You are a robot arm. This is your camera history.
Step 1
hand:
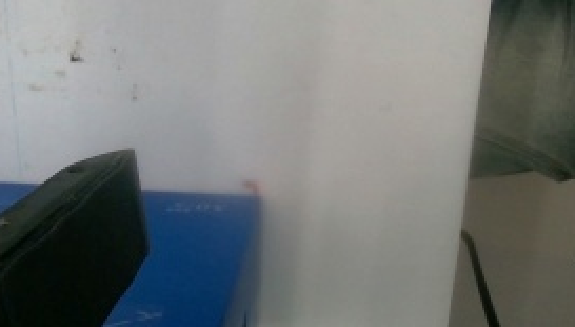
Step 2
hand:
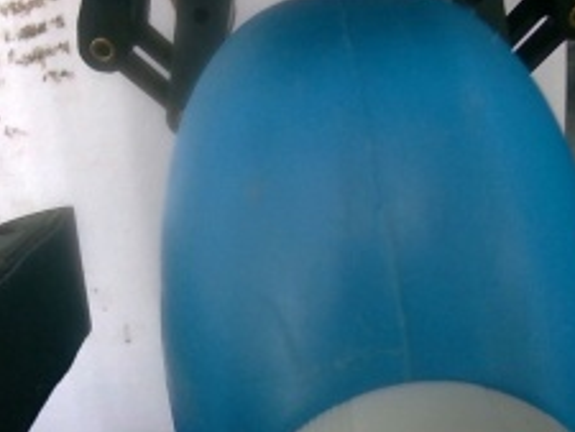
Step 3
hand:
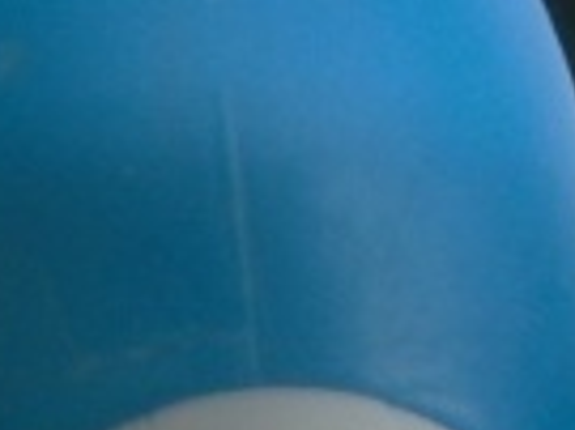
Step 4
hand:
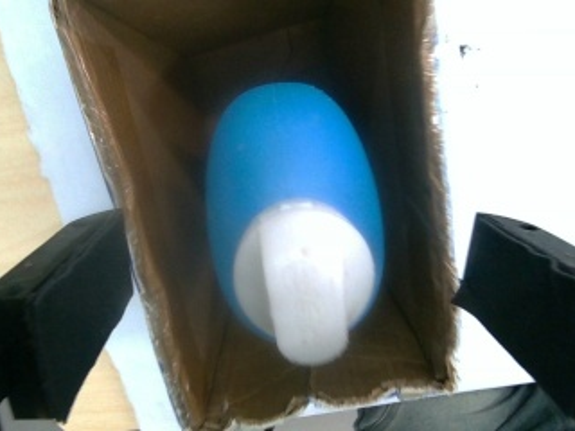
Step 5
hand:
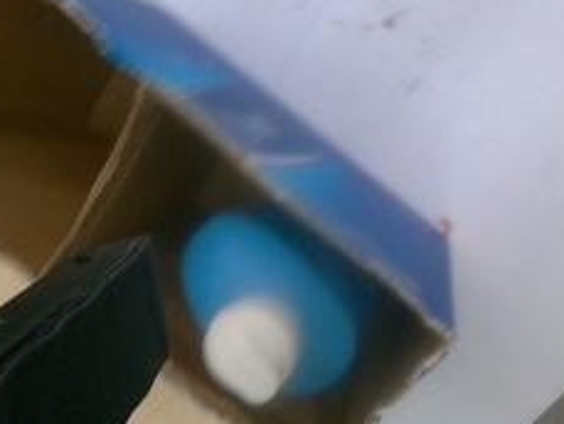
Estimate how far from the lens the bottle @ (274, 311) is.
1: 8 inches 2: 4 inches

1: 8 inches

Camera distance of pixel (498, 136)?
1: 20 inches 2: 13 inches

2: 13 inches

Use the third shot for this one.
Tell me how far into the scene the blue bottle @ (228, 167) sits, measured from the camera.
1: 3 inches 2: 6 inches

1: 3 inches

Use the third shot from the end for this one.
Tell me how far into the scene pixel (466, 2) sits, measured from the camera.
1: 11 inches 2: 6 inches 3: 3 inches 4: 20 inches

3: 3 inches

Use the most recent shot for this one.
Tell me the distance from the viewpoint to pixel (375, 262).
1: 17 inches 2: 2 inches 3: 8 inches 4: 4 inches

3: 8 inches

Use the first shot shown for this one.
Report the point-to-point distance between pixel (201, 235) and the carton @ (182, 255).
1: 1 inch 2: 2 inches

1: 1 inch

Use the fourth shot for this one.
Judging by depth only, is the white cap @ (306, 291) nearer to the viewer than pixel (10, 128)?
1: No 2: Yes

2: Yes

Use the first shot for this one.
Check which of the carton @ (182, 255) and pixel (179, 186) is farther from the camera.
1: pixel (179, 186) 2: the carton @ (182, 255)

1: pixel (179, 186)

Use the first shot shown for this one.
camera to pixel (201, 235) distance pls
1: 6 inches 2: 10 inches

2: 10 inches

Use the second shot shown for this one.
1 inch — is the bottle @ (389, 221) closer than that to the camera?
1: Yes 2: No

2: No

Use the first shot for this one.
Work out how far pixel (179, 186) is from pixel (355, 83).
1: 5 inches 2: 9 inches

1: 5 inches

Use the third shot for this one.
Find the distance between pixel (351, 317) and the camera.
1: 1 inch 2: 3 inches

2: 3 inches

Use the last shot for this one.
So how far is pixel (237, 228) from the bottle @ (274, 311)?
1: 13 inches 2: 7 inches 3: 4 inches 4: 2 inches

4: 2 inches

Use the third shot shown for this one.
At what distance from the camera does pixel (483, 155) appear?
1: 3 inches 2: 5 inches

1: 3 inches

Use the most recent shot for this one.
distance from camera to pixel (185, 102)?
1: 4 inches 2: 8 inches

2: 8 inches

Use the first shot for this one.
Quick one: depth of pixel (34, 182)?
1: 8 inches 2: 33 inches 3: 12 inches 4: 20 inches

3: 12 inches

